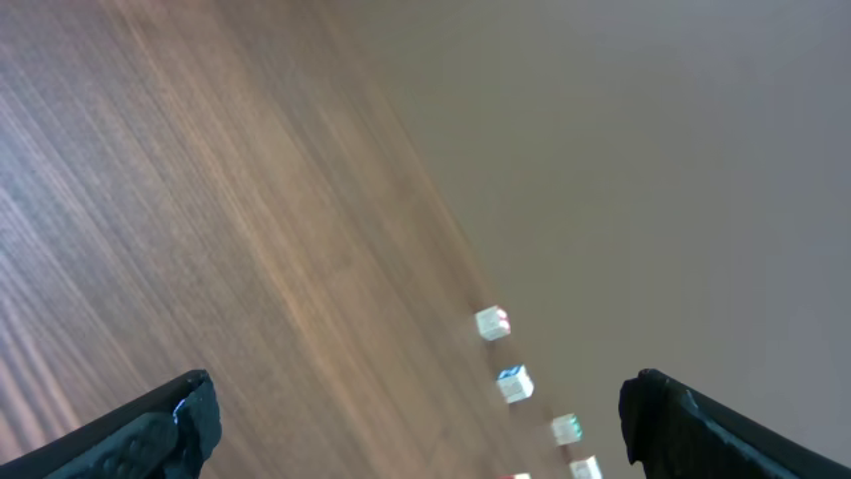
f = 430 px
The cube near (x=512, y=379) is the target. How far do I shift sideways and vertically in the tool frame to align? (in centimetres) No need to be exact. right 10; down 29
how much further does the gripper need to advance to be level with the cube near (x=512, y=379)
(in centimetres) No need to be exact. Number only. 30
